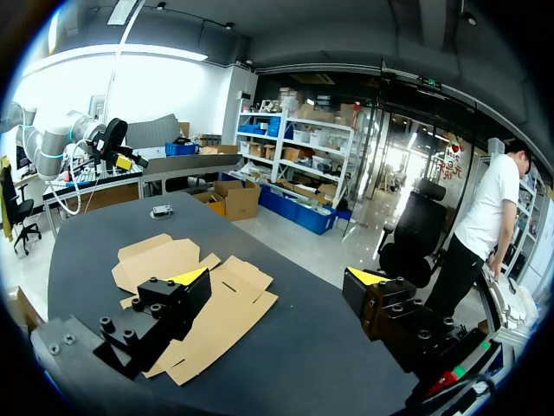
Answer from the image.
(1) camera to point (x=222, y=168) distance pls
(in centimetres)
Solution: 238
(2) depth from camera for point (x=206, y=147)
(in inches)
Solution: 98
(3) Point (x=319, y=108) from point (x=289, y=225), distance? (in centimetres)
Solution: 175
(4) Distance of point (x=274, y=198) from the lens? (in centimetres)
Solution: 259
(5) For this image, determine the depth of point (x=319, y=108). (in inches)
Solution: 93
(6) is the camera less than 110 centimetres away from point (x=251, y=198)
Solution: Nope.
